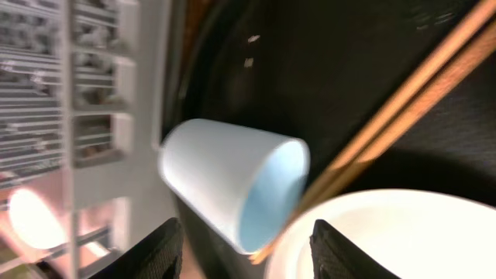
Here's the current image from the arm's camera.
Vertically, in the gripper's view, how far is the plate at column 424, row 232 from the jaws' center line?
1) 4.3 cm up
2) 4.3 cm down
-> 2)
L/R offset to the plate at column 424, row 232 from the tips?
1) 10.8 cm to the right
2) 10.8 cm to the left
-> 1)
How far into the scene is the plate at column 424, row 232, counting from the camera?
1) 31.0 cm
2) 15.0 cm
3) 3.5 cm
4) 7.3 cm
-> 2)
